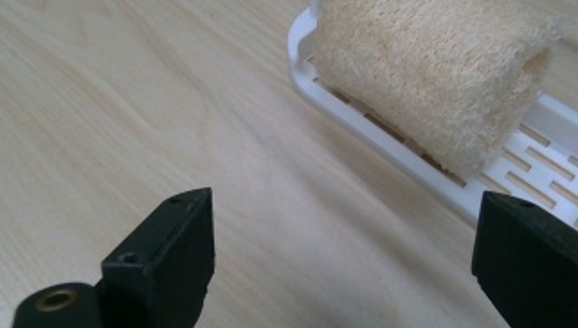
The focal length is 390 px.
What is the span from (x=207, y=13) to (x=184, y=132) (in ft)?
0.26

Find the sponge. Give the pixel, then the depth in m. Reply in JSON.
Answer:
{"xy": [427, 56], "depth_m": 0.127}

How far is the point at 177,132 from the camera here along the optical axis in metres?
0.18

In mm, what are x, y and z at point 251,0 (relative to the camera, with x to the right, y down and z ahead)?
(-21, -92, 227)

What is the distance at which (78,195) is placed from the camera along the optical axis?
0.540ft

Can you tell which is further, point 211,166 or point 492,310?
point 211,166

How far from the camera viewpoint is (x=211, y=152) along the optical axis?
0.17 meters

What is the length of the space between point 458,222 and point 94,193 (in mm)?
149

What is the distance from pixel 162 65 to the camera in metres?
0.20

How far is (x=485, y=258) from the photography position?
0.291 feet

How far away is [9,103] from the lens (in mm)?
191

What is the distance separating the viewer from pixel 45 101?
0.19 meters

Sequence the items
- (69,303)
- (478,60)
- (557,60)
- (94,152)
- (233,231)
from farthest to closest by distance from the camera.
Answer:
(557,60), (94,152), (233,231), (478,60), (69,303)

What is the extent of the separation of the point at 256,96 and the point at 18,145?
0.354 feet

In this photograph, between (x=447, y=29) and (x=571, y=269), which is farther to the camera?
(x=447, y=29)

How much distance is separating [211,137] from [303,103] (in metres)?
0.05

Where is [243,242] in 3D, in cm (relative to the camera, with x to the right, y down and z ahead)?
(-1.7, 3.1, 15.2)

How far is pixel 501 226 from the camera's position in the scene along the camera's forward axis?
83 millimetres
